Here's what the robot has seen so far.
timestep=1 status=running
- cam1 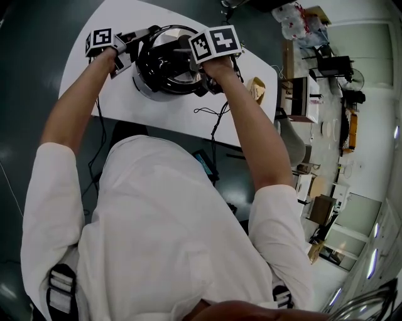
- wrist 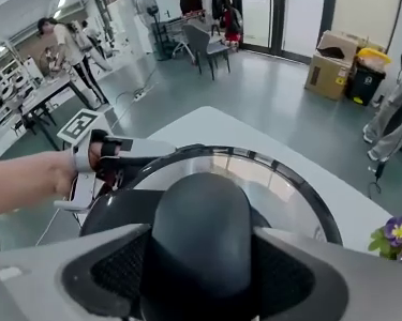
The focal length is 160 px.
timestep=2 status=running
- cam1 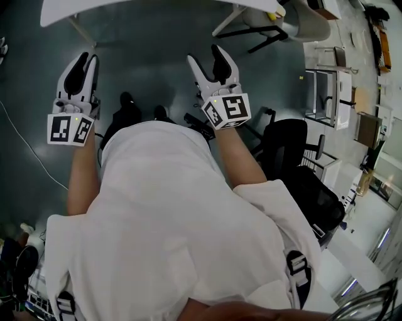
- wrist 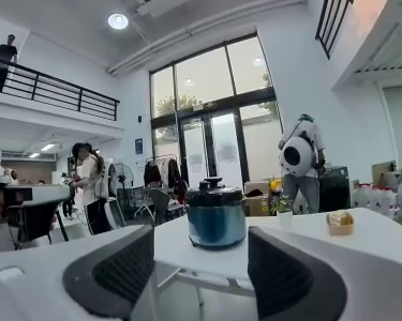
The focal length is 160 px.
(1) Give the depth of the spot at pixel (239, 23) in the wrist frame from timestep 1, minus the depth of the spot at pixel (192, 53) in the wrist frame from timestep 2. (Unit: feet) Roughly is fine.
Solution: -7 ft
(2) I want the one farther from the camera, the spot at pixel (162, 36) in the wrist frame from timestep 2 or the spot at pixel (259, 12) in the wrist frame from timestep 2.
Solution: The spot at pixel (162, 36) in the wrist frame from timestep 2
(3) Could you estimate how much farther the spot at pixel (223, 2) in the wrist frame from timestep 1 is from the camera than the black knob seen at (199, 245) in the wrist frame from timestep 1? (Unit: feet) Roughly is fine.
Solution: 6 ft
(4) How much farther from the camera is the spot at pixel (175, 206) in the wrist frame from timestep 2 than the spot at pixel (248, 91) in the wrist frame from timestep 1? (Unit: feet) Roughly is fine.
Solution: 4 ft
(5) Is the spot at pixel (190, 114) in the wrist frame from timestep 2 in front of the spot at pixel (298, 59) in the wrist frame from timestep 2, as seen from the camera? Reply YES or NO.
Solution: NO
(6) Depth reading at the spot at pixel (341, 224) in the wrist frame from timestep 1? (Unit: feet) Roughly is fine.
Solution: 1 ft
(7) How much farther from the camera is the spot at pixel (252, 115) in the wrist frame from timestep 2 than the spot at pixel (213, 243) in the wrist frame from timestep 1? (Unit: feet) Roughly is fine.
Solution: 12 ft
